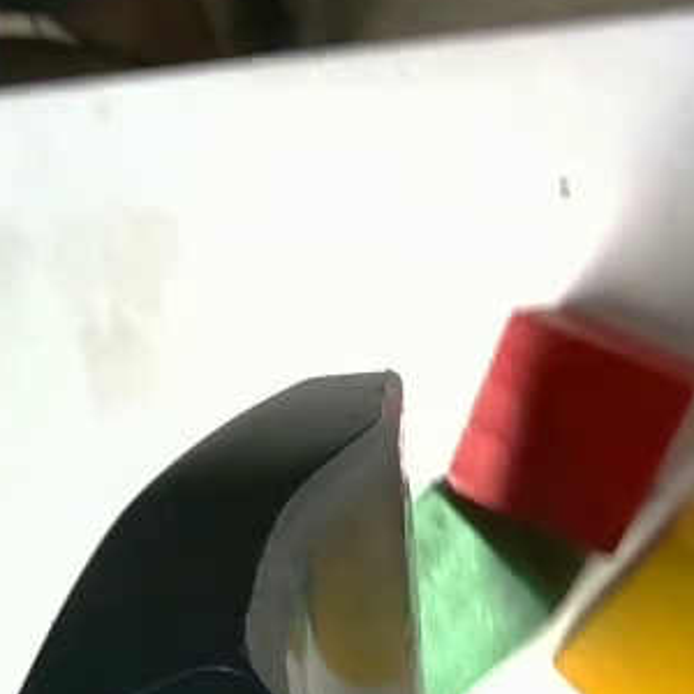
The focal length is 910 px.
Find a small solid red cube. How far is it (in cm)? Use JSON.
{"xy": [581, 405], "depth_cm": 17.9}
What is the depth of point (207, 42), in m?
0.803
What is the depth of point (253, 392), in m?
0.255
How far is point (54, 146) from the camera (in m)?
0.266
